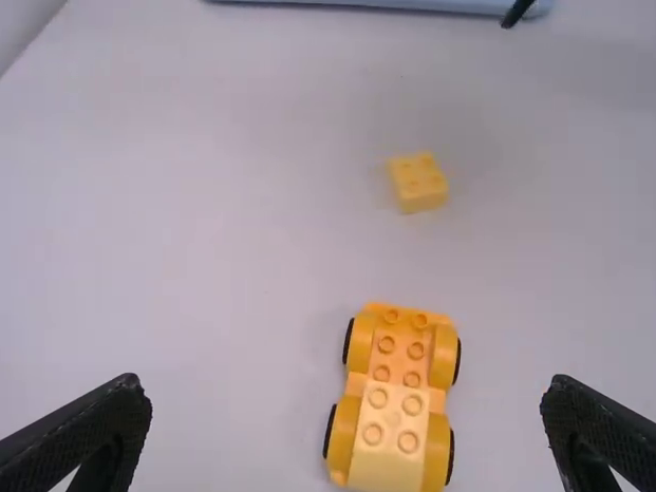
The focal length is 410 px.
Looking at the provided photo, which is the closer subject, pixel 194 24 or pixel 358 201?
pixel 358 201

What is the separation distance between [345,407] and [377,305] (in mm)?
60

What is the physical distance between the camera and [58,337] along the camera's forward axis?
259mm

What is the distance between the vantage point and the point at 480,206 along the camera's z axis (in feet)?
0.950

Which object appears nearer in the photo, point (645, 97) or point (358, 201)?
point (358, 201)

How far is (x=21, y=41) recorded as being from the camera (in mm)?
442

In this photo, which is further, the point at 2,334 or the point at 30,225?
the point at 30,225

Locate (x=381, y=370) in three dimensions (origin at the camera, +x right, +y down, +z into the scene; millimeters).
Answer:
(28, 65, 215)

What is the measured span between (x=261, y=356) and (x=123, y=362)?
0.083 m

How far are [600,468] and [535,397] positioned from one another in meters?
0.161

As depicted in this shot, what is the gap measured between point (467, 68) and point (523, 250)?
7.54 inches

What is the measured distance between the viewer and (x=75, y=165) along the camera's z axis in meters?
0.334

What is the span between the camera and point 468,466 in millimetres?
207

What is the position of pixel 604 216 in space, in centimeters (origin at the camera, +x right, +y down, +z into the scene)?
(19.3, -2.0, 27.9)

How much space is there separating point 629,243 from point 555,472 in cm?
15.9

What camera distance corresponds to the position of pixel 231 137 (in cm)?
33.9

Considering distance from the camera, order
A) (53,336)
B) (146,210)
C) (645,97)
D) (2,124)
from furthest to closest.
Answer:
(2,124), (645,97), (146,210), (53,336)

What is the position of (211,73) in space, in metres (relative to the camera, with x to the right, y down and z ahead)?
(-0.107, -0.160, 0.384)

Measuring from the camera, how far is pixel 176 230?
29.4 cm

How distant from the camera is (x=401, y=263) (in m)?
0.270

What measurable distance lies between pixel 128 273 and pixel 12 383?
0.288 ft

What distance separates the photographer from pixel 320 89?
0.364 m

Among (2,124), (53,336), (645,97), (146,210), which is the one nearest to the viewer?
(53,336)
